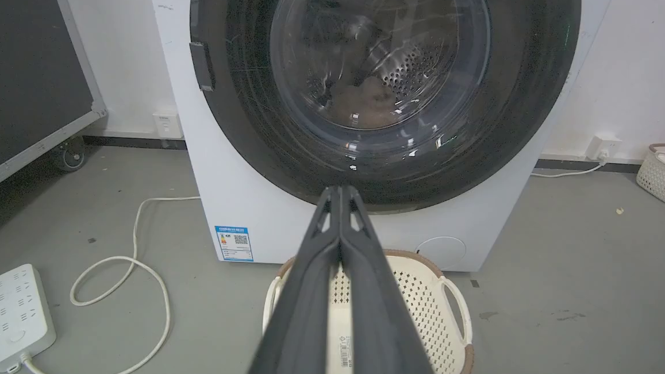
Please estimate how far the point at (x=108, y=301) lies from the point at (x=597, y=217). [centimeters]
Roughly 137.9 cm in a straight line.
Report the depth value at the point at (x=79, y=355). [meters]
About 0.494 m.
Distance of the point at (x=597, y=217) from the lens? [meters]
I'd say 0.842 m.
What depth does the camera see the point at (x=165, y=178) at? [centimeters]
I'd say 93.1 cm.
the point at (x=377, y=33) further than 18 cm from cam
Yep.
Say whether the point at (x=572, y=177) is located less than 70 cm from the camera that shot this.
Nope.
